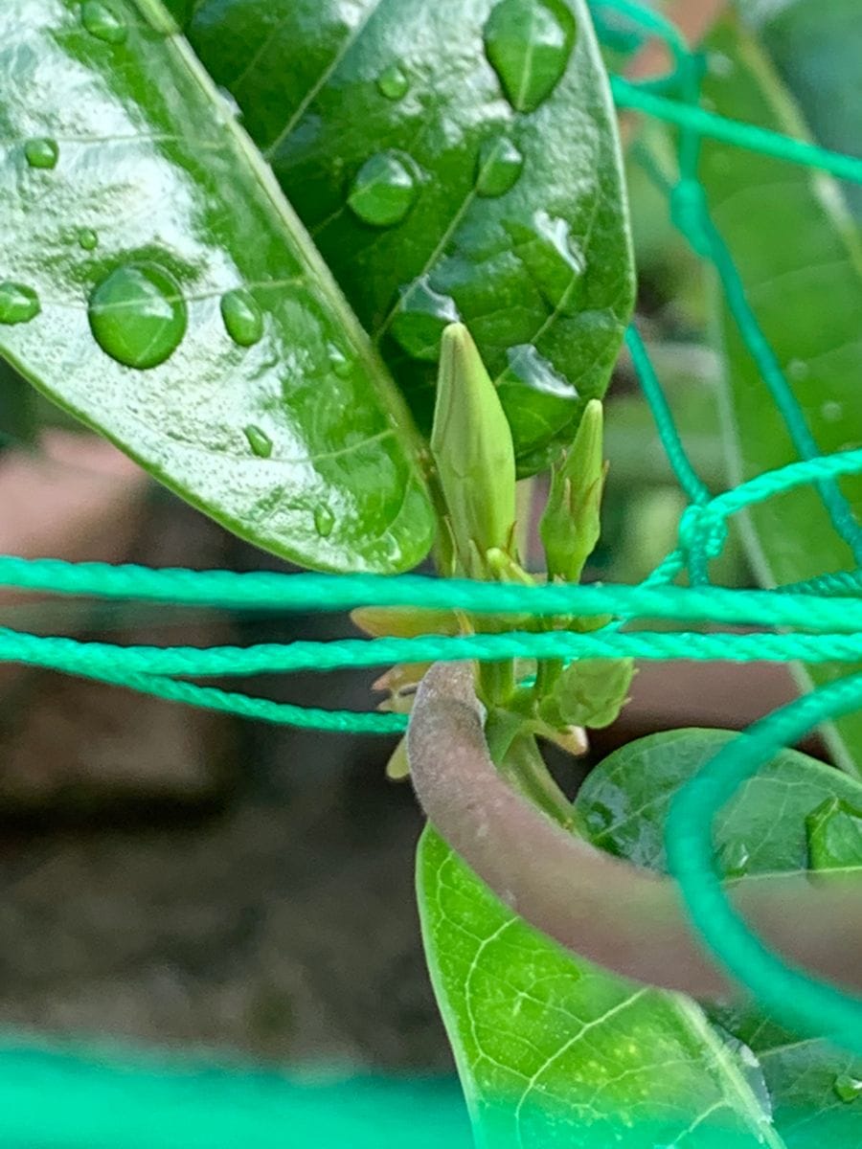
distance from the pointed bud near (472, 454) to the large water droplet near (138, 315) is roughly 2.3 cm
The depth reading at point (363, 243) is 12.1 cm.
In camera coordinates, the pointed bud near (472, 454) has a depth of 10.9 cm.
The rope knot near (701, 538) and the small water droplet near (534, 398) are 1.9 cm apart.
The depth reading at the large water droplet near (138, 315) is 10.6 cm.
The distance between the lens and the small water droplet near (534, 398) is 12.5 cm.
